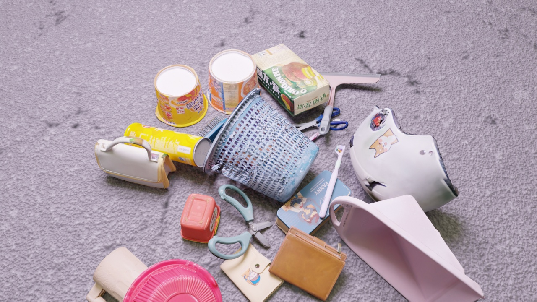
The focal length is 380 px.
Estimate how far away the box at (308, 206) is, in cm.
86.7
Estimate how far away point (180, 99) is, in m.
0.94
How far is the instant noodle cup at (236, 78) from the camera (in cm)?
102.6
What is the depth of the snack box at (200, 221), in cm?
83.4
